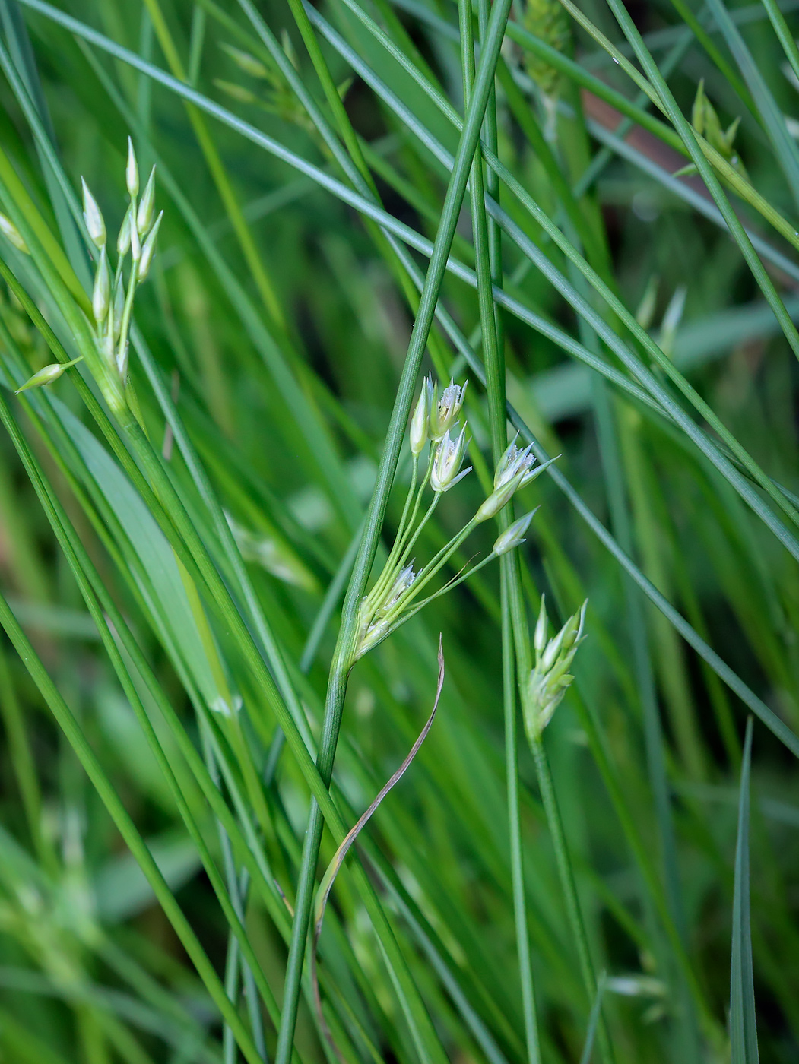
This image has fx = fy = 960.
> What's the physical length of the inflorescence seen at x=410, y=526, in millimetres?
about 22 millimeters
> Measure the white-tipped bud seen at x=551, y=669 for me, longest side. Report lengths in millimetres.
about 12 millimeters
> What's the distance from my viewpoint to the inflorescence seen at x=410, y=526, in millimetres?
about 65 millimeters
